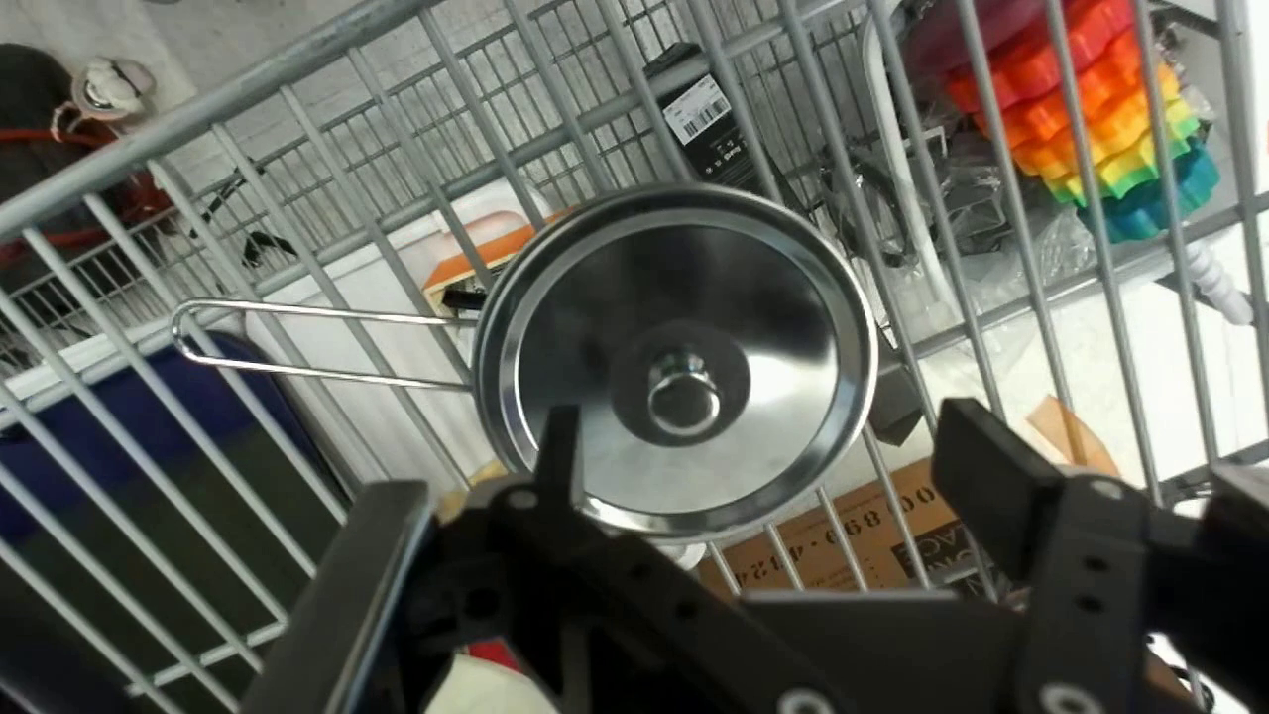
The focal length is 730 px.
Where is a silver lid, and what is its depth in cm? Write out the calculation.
Position in the image: (676, 318)
Opposite edges: (515, 262), (841, 451)
Span in pixels = √((841 - 515)² + (451 - 262)²) = 377 px
Actual span ≈ 9.3 cm
Depth = focal length · actual span / span in pixels = 730 · 9.3 / 377 = 18.0 cm
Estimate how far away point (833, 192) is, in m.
0.77
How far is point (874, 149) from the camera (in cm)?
71.4
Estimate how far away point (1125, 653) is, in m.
0.08
